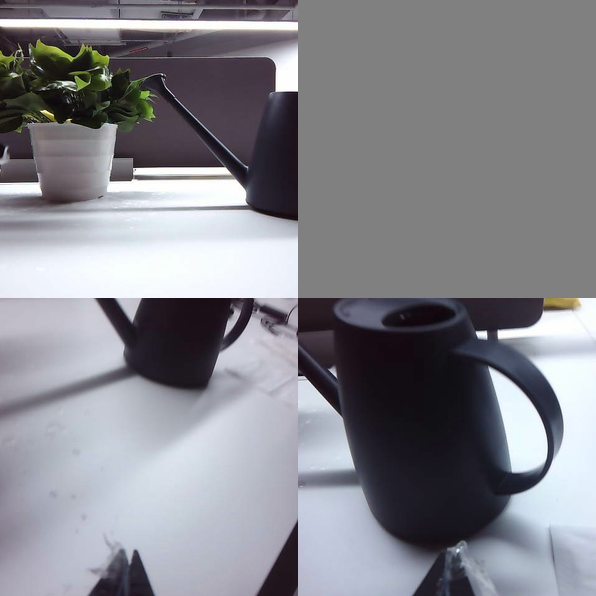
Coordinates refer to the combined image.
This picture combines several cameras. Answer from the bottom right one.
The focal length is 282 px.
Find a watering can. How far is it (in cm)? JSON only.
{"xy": [419, 417], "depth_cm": 17.7}
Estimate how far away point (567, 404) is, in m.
0.384
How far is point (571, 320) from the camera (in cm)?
67.2
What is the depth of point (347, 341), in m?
0.166
